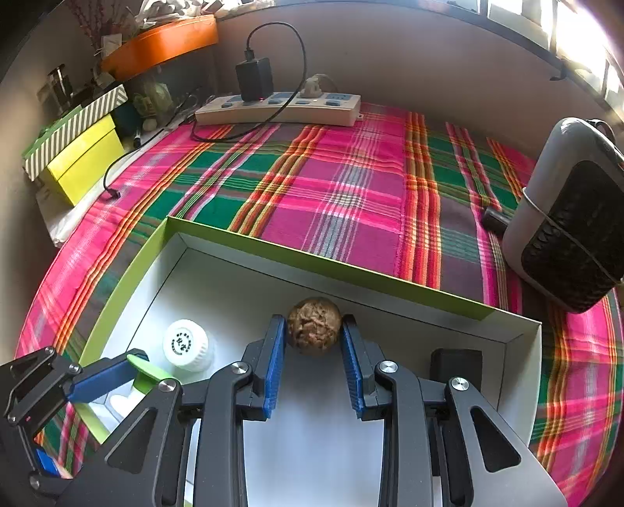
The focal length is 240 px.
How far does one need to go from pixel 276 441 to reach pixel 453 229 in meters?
0.191

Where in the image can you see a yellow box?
[82,160]

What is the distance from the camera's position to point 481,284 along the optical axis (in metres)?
0.139

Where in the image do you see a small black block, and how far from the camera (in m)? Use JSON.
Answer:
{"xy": [456, 363], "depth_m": 0.093}

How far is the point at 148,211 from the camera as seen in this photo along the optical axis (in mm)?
203

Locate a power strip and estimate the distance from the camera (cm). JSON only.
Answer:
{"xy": [311, 114], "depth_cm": 26.9}

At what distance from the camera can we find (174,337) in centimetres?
11.1

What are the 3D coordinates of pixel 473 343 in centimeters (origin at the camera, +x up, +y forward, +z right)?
(-4.9, 11.4, 9.8)

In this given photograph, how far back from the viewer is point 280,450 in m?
0.093

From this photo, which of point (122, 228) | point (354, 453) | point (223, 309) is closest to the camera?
point (354, 453)

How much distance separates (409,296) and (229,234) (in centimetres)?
10.1

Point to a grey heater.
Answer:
[573,218]

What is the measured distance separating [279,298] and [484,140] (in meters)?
0.383

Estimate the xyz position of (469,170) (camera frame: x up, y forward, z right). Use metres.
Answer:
(0.105, 0.217, 0.183)

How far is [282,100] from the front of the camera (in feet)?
0.934

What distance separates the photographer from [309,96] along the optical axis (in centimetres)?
28.0

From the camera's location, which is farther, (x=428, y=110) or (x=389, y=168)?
(x=428, y=110)

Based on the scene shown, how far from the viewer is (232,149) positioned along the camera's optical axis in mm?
255

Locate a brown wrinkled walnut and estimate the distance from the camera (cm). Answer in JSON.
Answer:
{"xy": [314, 326], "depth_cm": 10.8}

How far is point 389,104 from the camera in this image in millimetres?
340

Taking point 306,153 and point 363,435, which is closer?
point 363,435

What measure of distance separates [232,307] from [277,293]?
0.029m
